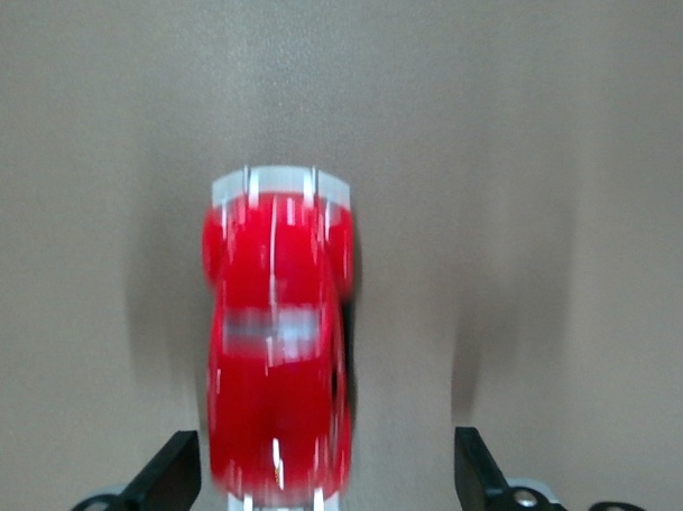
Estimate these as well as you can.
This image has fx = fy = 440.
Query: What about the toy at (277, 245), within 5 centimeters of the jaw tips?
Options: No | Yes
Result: No
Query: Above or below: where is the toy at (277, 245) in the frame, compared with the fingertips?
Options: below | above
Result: above
